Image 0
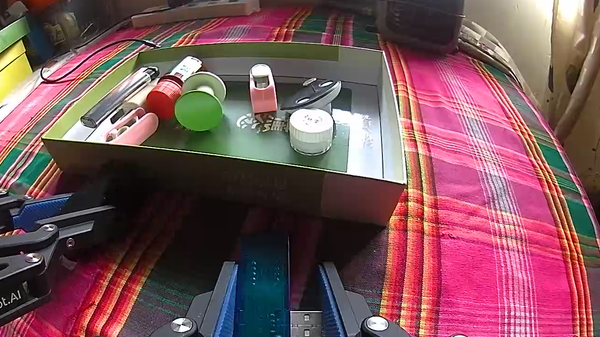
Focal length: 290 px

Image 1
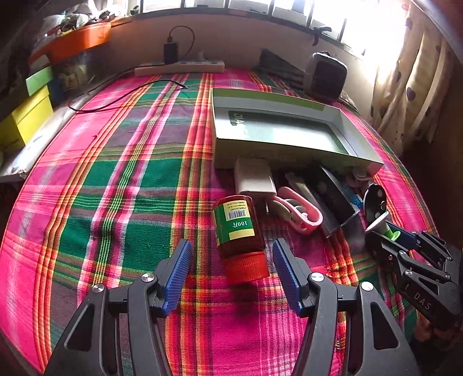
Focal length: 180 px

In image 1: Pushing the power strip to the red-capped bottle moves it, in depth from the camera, closer
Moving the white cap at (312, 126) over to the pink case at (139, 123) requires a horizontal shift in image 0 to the left.
